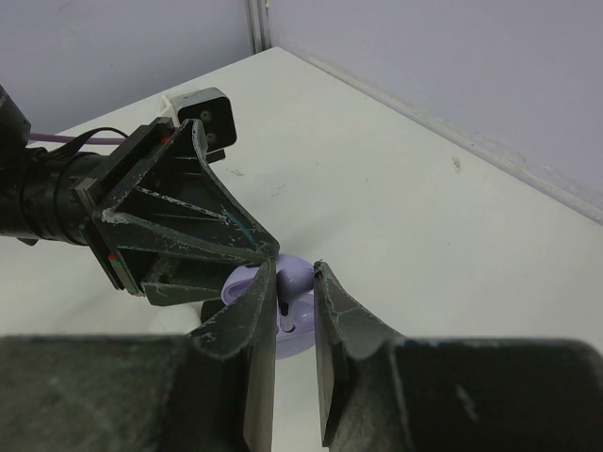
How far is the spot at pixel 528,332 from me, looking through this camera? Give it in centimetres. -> 33.7 cm.
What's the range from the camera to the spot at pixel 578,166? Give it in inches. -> 16.0 in.
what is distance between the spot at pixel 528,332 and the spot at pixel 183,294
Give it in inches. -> 12.4 in.
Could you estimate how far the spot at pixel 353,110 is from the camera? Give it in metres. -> 0.574 m.
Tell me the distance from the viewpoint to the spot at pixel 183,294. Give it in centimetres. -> 19.4 cm.
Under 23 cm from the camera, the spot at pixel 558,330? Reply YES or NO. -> NO.
